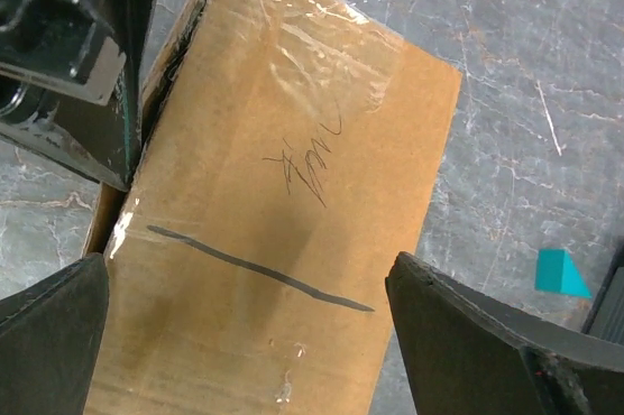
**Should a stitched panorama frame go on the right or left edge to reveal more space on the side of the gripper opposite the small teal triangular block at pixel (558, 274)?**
left

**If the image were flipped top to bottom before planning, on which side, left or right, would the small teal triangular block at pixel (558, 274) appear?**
right

